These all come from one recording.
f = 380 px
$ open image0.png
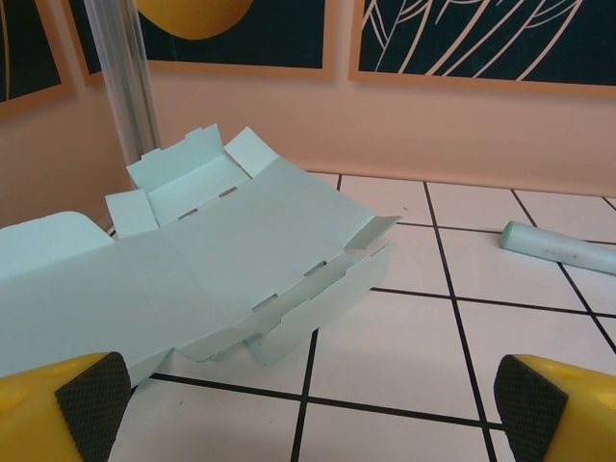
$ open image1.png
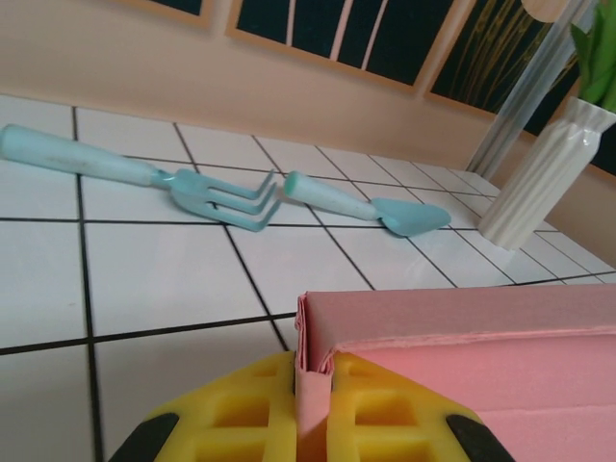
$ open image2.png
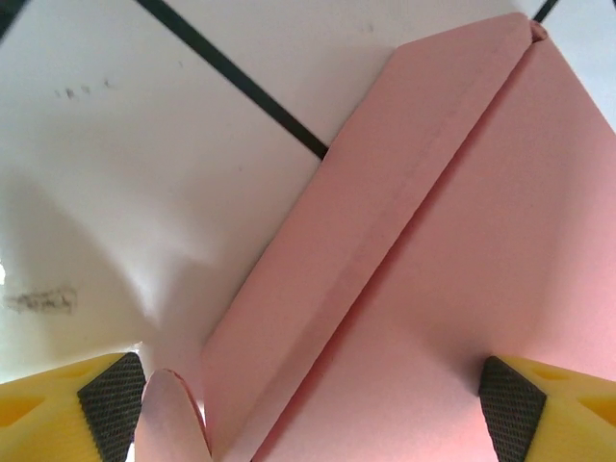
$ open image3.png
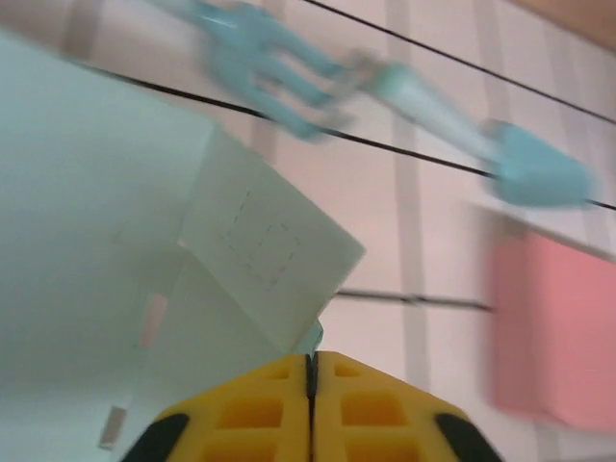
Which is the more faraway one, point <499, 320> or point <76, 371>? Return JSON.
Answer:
{"result": "point <499, 320>"}
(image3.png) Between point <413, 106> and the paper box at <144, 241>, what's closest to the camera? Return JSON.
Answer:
{"result": "paper box at <144, 241>"}
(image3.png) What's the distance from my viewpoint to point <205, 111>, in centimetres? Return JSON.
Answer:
{"result_cm": 20.8}
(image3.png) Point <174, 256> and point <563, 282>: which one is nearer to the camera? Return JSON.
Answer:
{"result": "point <174, 256>"}
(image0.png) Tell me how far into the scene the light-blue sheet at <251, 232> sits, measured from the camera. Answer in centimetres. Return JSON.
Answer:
{"result_cm": 32.7}
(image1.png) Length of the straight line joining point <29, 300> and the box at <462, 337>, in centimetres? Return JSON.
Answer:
{"result_cm": 20.7}
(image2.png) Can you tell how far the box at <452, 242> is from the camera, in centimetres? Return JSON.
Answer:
{"result_cm": 8.0}
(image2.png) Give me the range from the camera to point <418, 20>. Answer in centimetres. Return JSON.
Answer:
{"result_cm": 10.1}
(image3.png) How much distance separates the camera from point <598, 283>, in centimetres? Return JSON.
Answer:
{"result_cm": 23.6}
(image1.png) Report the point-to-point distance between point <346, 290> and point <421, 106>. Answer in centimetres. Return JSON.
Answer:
{"result_cm": 46.8}
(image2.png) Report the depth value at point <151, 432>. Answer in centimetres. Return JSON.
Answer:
{"result_cm": 9.3}
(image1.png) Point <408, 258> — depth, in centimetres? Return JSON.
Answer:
{"result_cm": 36.9}
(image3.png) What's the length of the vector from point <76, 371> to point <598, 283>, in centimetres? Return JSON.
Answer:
{"result_cm": 29.0}
